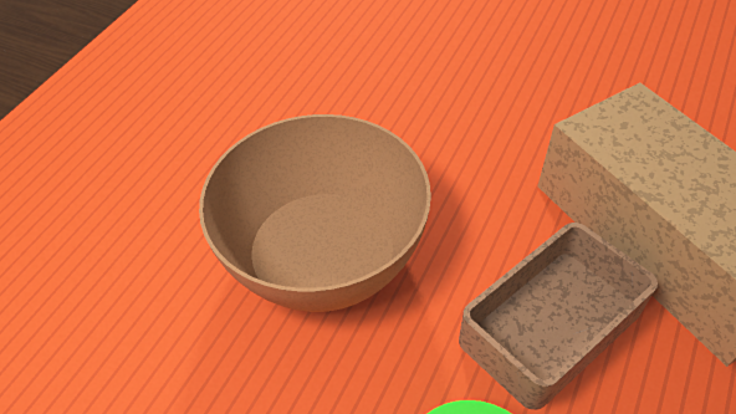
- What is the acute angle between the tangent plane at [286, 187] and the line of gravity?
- 29 deg.
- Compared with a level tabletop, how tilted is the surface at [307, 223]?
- 0 deg.
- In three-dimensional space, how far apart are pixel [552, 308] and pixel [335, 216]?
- 12.6 cm.
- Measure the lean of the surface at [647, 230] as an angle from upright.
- 0 deg.
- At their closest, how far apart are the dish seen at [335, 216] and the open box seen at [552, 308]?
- 3.4 cm.
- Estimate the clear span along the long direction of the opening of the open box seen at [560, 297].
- 7.8 cm.
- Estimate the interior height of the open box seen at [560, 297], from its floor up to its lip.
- 2.3 cm.
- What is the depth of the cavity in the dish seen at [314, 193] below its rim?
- 4.5 cm.
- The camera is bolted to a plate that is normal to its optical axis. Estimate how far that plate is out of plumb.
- 50 deg.
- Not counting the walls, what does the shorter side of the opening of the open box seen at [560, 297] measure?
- 4.6 cm.
